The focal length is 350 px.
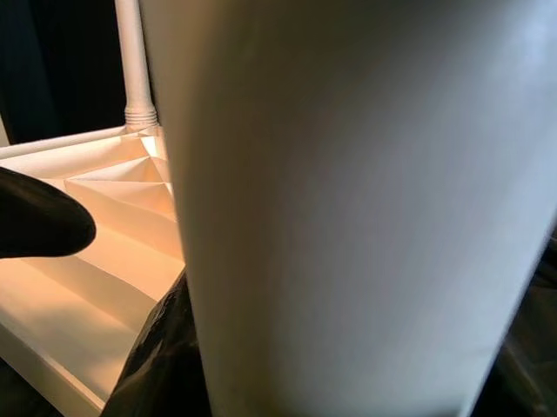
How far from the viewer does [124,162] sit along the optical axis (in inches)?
13.42

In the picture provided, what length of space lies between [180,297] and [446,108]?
5.2 cm

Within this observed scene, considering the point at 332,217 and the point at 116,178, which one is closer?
the point at 332,217

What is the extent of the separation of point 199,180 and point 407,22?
3.3 cm

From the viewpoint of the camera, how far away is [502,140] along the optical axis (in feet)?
0.15

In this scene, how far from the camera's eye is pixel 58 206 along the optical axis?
0.316ft

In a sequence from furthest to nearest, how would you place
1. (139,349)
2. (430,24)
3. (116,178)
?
(116,178) → (139,349) → (430,24)

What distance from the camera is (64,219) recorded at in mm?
97

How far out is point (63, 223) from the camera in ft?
0.32

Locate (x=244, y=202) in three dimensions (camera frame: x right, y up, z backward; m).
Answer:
(-0.005, 0.000, -0.051)

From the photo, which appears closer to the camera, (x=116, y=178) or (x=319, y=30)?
(x=319, y=30)

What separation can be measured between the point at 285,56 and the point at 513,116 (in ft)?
0.10

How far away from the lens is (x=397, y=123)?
4.4 cm

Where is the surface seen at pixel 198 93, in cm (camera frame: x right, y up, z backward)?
(-1.1, 1.5, -4.7)

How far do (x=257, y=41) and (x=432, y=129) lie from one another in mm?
24

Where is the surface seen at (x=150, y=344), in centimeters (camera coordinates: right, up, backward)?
(-2.2, -2.4, -6.0)

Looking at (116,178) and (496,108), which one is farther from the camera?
(116,178)

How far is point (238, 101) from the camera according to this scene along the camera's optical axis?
4.6 cm

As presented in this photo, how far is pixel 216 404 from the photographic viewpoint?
6.4 centimetres

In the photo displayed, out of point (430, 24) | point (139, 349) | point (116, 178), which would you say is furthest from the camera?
point (116, 178)

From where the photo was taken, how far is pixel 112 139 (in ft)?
1.45
